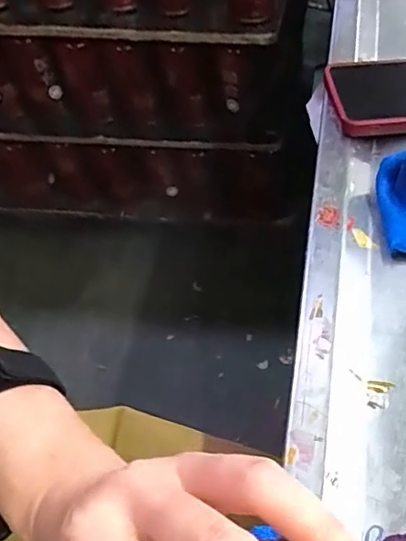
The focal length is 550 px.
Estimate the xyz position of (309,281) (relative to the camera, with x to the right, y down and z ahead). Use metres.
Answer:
(0.073, 0.009, 0.364)

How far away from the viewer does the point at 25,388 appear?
29.2 cm

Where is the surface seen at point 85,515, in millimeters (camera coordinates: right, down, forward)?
(-37, 81, 182)

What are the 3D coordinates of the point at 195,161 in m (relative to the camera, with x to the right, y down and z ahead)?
(-0.002, -0.214, 1.202)

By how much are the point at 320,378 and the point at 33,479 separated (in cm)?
15.9

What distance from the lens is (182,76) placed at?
106.8 centimetres

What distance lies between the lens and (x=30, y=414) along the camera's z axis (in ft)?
0.928

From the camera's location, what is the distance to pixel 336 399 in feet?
1.001

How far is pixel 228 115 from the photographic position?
1.079 meters

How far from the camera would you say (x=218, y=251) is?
1257 mm

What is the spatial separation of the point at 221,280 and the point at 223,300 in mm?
45

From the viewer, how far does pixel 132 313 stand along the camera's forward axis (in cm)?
131.0

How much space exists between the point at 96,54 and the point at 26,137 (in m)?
0.234

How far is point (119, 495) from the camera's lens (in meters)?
0.184

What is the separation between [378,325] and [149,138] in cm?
87.2

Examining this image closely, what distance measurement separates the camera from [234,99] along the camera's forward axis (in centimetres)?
105.5
